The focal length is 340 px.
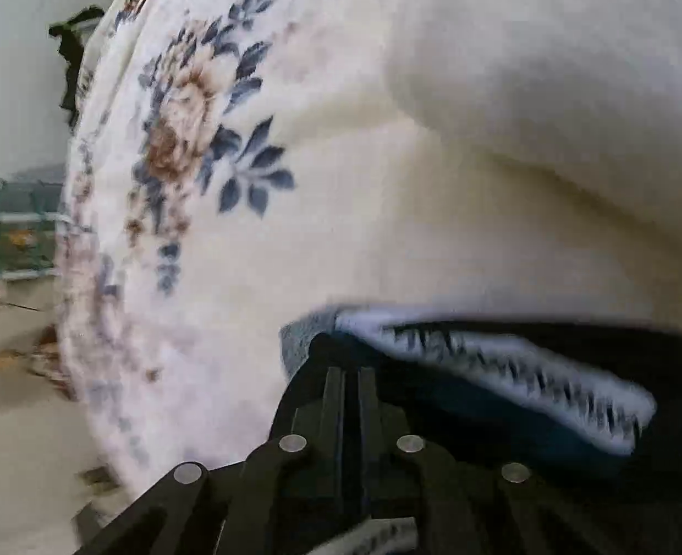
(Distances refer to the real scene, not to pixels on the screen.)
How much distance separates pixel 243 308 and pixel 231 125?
0.107m

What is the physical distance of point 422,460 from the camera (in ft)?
0.227

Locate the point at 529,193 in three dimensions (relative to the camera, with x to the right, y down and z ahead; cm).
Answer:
(6.7, -3.0, 10.4)

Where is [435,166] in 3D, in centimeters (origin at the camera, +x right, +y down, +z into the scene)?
(3.6, -4.3, 12.2)

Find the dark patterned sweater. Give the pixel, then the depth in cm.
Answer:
(517, 400), 9.5 cm

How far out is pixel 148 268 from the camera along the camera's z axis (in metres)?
0.239

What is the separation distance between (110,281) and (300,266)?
0.259 metres

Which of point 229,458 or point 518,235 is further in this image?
point 229,458

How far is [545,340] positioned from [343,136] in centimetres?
11.6

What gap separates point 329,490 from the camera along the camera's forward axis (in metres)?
0.065

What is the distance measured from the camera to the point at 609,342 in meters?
0.084

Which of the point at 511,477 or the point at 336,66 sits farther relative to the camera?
the point at 336,66

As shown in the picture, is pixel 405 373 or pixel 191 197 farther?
pixel 191 197

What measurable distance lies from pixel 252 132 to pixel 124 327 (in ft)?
0.775

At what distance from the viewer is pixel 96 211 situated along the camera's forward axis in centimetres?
31.5

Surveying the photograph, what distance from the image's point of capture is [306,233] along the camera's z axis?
15.6cm

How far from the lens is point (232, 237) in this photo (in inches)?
7.15

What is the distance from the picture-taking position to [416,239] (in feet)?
0.423

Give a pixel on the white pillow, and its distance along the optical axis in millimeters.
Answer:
(599, 80), 55 millimeters
